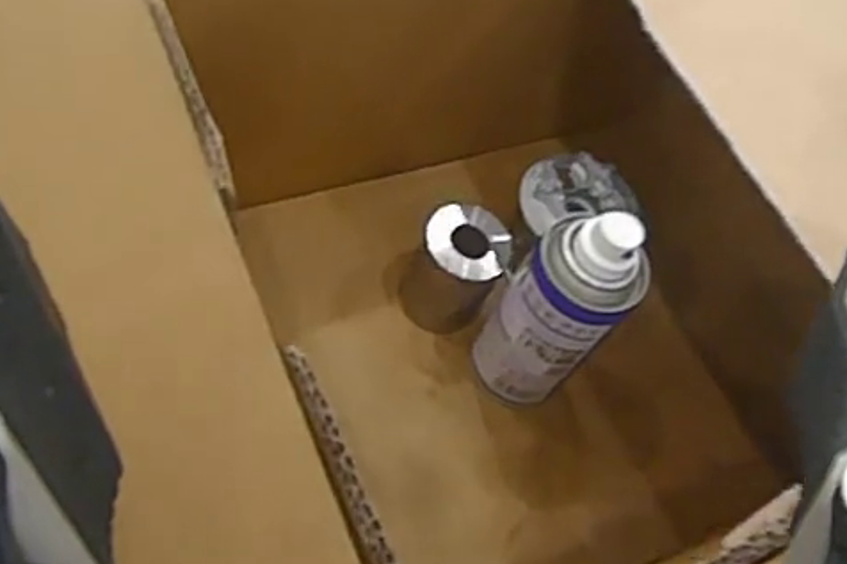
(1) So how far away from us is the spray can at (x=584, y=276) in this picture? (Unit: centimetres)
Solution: roughly 31.3 centimetres
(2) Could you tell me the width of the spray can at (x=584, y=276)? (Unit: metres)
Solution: roughly 0.041 metres
